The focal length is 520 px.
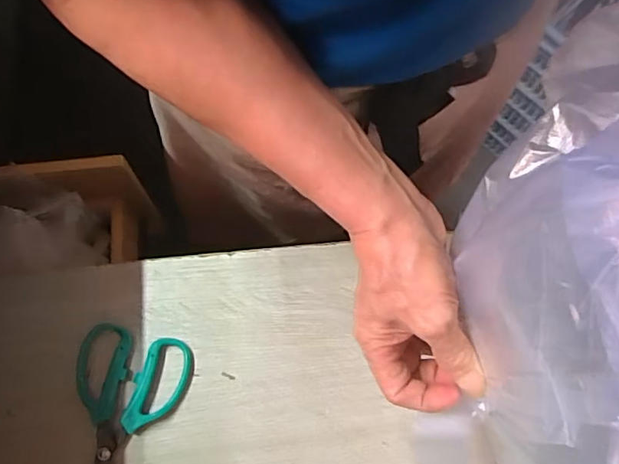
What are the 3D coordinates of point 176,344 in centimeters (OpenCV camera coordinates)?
(-11.8, 10.1, 45.3)

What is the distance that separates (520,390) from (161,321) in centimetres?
31.5

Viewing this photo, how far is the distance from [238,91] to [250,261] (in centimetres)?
21.5

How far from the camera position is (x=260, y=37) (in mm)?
306

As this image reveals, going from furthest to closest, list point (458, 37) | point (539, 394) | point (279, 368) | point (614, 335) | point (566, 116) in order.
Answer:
point (279, 368) > point (458, 37) > point (566, 116) > point (539, 394) > point (614, 335)

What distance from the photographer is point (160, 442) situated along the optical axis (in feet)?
1.409

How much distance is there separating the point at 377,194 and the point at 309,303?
0.640 feet

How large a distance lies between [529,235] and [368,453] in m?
0.286

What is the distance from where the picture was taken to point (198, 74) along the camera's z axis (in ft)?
0.968

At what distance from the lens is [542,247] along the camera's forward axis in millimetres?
215

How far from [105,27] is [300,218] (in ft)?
1.190

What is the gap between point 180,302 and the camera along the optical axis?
18.43 inches

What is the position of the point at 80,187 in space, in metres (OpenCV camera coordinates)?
(-0.245, -0.046, 0.560)

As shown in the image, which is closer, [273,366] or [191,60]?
[191,60]

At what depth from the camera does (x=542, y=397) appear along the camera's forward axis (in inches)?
9.32

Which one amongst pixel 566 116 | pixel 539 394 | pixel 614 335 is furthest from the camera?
pixel 566 116

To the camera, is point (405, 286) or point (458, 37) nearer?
point (405, 286)

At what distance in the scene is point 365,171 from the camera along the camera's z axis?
12.06 inches

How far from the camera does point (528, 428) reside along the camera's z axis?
0.851 ft

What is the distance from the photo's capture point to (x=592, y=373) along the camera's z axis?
0.205 metres

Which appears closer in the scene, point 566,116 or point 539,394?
point 539,394

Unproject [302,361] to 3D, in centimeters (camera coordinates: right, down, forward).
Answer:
(-0.7, 11.6, 45.9)
